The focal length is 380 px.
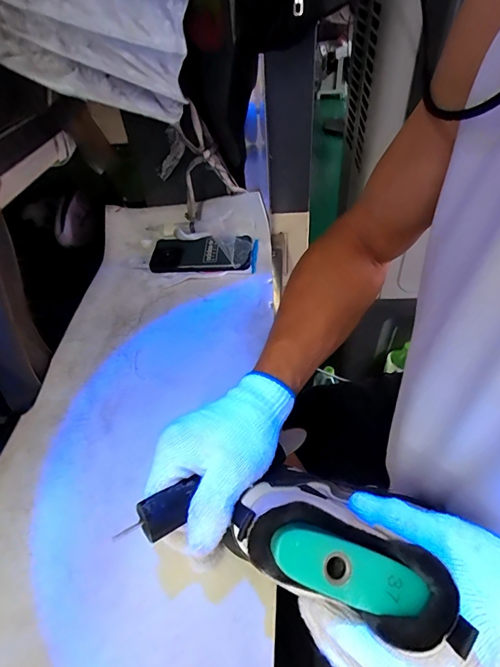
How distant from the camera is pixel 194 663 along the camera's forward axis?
278mm

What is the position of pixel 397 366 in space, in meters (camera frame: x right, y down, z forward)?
(0.404, 0.090, 1.039)

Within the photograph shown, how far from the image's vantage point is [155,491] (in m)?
0.280

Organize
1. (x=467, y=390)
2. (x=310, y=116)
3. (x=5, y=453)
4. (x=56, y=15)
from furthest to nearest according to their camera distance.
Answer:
(x=310, y=116), (x=5, y=453), (x=56, y=15), (x=467, y=390)

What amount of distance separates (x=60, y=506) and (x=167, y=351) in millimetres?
214

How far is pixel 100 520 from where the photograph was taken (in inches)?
13.63

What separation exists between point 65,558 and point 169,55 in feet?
1.639

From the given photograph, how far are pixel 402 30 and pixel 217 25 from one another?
28.0 cm

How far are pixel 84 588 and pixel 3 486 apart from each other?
0.144 m

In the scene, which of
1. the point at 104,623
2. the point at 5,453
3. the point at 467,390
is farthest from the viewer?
the point at 5,453

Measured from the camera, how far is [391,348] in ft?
3.558

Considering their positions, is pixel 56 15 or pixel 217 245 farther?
pixel 217 245

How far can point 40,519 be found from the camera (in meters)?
0.357

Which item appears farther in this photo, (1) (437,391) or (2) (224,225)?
(2) (224,225)

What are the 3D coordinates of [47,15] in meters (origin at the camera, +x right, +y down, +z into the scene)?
(-0.180, -0.283, 0.338)

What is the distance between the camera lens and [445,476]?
0.320 metres

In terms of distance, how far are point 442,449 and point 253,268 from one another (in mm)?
401

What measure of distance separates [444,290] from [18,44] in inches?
17.64

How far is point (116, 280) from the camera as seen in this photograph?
0.628 metres

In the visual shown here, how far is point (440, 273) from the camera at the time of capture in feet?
0.922

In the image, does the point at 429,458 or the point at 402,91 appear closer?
the point at 429,458

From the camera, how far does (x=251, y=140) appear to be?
22.61 inches

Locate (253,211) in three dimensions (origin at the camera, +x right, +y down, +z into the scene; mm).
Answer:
(5, -208, 649)
